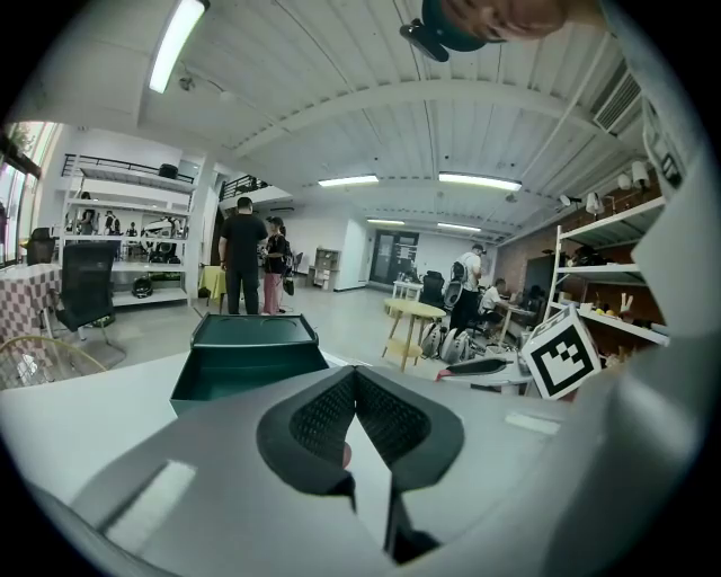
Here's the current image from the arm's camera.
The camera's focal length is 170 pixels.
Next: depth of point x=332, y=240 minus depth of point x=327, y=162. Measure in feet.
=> About 8.3 ft.
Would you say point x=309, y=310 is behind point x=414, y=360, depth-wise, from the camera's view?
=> Yep.
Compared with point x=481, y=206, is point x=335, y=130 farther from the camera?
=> Nope.
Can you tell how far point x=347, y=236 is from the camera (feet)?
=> About 17.9 ft.
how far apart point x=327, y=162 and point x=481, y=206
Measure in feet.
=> About 12.9 ft.
